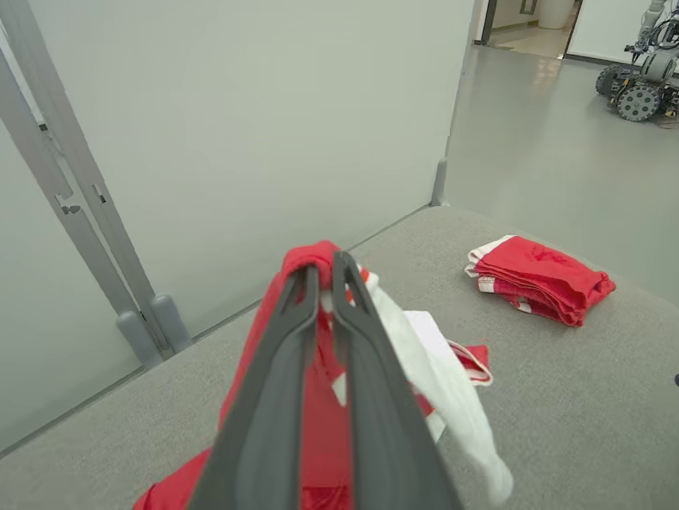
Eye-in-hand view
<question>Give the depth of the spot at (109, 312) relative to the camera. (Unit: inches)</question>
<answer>24.1 in</answer>
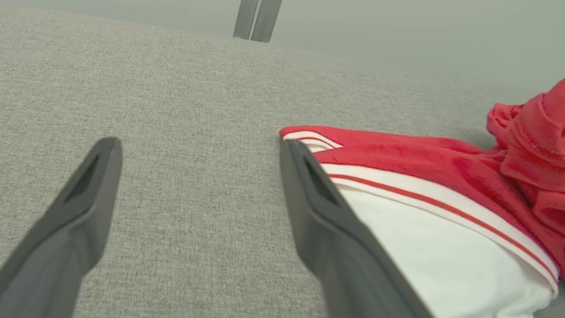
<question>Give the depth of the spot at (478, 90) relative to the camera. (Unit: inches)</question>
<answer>19.7 in</answer>
